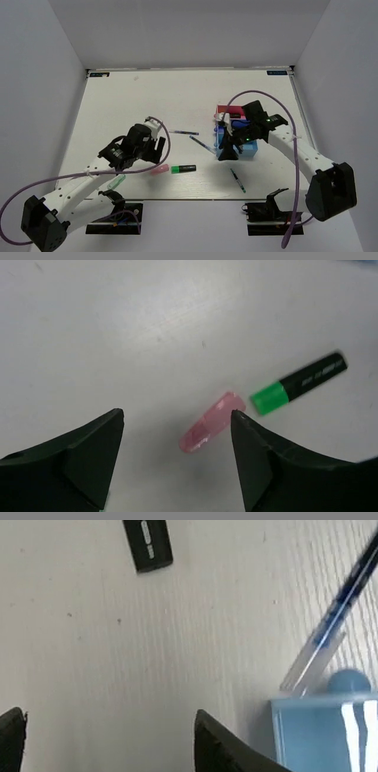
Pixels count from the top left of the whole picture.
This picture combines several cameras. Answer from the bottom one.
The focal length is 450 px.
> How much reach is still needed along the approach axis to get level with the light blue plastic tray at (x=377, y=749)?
Roughly 3.6 centimetres
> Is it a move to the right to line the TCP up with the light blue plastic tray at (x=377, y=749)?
Yes
